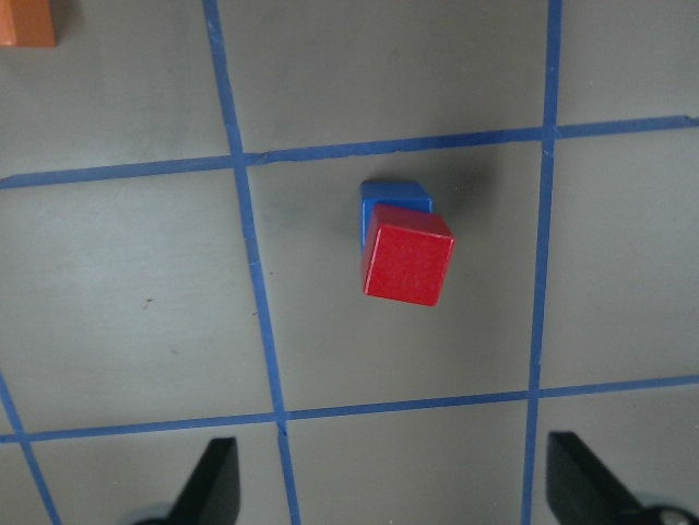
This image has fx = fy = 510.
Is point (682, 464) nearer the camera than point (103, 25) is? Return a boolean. false
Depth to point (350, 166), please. about 393 mm
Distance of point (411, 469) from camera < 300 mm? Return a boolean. false
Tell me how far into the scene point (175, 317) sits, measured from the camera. about 435 mm
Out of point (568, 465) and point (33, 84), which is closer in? point (568, 465)
